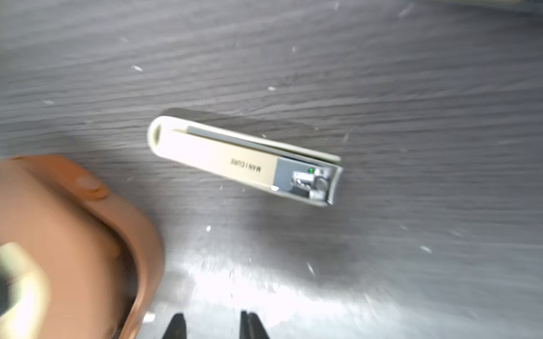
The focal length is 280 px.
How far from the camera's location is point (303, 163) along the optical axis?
114 millimetres

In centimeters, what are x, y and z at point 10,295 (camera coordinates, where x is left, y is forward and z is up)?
(12.5, 11.4, -5.7)

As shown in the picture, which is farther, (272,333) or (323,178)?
(272,333)

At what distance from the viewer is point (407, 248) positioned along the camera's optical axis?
0.13m

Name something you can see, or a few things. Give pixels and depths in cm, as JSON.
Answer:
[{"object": "cream clipper", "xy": [241, 162], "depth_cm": 11.8}]

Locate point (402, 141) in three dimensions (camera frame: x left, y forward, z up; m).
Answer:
(-0.050, 0.121, 0.010)

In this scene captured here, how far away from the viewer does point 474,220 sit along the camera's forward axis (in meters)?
0.12

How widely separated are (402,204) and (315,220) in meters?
0.04

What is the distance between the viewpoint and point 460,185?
12.1 cm

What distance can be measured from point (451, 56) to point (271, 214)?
9.0cm

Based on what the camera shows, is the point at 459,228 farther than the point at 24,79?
No

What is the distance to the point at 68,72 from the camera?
0.14 meters

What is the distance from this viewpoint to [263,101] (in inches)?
5.00

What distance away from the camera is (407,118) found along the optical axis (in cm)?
12.0

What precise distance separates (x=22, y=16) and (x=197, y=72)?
118 millimetres

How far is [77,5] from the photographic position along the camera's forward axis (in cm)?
13.4

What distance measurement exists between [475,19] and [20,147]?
0.24 meters
